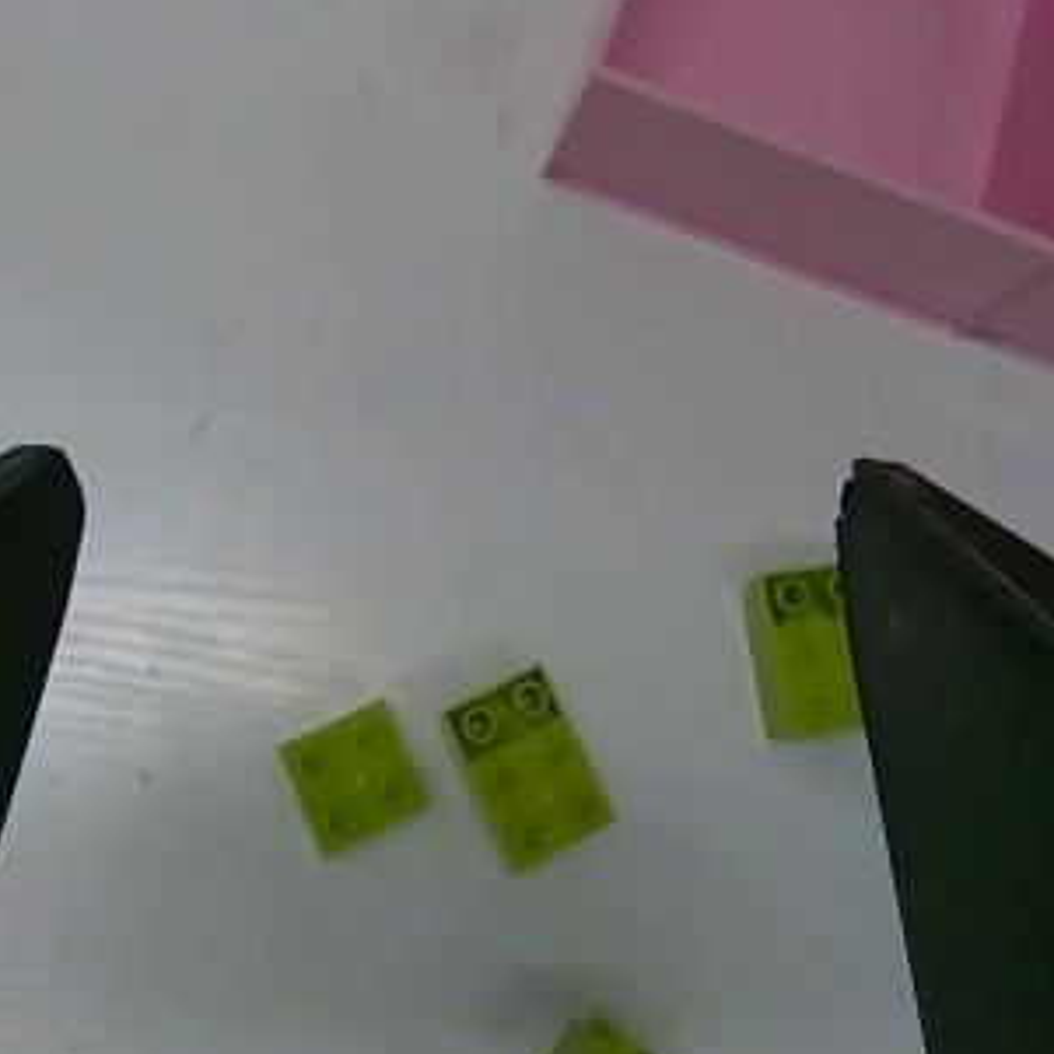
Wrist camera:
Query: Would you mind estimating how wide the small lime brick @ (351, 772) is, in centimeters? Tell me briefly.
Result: 3.0cm
